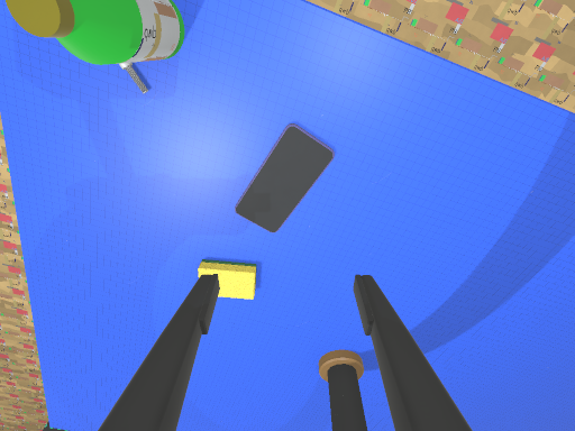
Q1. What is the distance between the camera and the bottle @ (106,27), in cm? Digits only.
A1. 20.1

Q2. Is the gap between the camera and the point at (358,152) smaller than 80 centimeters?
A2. yes

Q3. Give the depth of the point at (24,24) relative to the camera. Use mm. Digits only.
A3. 172

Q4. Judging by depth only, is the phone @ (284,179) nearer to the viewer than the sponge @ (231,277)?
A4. yes

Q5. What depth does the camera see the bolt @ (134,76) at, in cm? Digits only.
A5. 32.9

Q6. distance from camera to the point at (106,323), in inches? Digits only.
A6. 21.9

